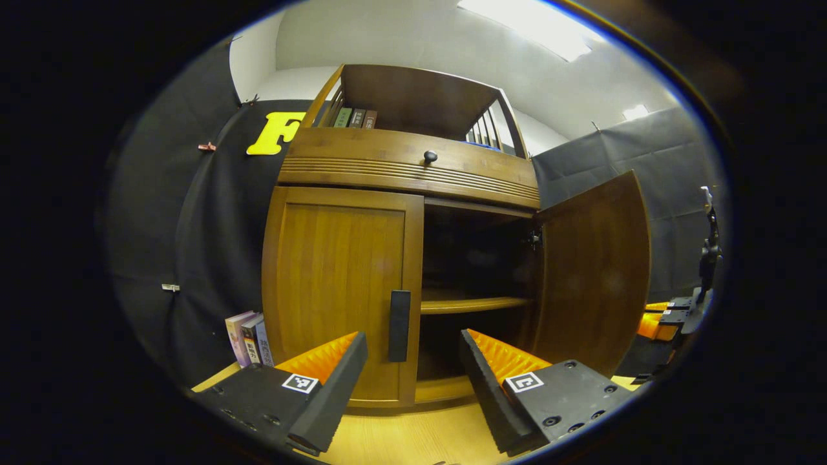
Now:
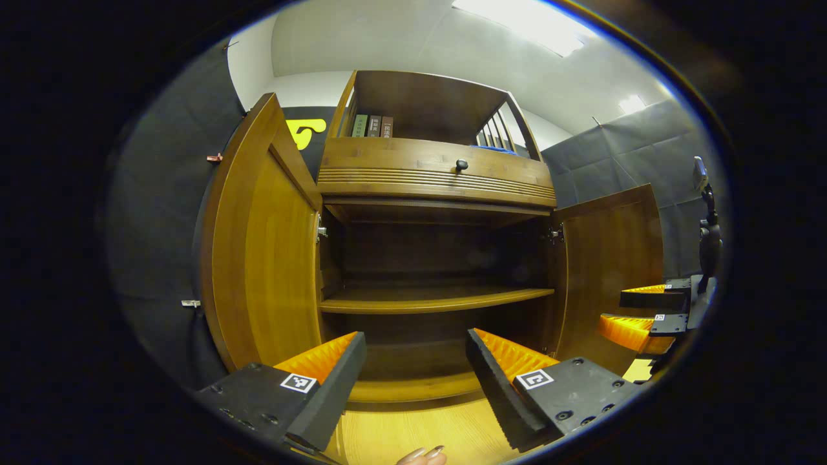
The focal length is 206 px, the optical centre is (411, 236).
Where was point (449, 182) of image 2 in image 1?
[416, 175]
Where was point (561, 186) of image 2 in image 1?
[553, 192]
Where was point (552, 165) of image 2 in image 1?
[546, 169]
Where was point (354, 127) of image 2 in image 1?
[336, 120]
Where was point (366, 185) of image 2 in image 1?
[326, 175]
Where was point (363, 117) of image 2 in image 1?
[347, 110]
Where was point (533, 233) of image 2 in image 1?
[514, 238]
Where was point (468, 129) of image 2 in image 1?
[458, 127]
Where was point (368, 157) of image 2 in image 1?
[333, 146]
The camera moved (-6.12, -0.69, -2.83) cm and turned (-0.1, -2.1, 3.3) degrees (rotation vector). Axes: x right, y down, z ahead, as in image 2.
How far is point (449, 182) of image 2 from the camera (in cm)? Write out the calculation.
Same point in image 1: (416, 175)
Lens distortion: too large to triangulate
Depth by eye ≈ 38.8 cm
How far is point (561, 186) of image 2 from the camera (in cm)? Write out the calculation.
Same point in image 1: (553, 192)
Lens distortion: too large to triangulate
Depth by eye ≈ 105.8 cm
